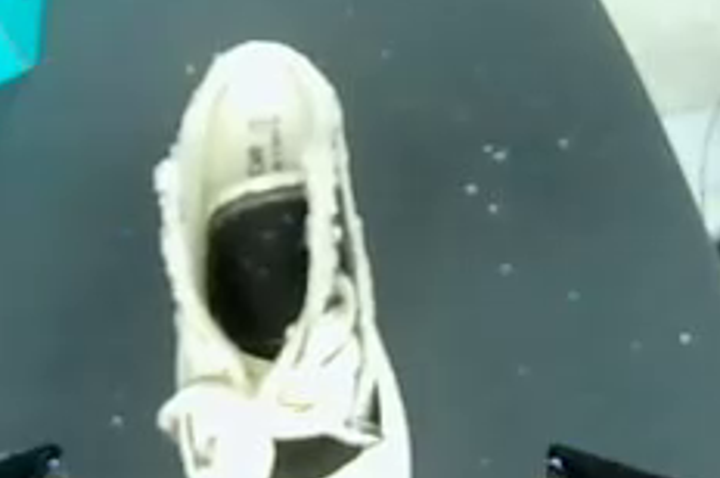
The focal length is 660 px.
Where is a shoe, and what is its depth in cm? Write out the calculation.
Location: (287, 417)
Endpoints: (177, 342), (371, 301)
Apparent size = √((371 - 177)² + (342 - 301)²) = 198 px
True size ≈ 7.6 cm
Distance from the camera = focal length · true size / apparent size = 660 · 7.6 / 198 = 25.3 cm
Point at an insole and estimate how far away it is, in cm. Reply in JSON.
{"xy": [259, 252], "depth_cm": 26.5}
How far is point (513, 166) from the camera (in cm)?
33.9
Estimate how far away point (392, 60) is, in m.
0.38
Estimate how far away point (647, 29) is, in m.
1.22
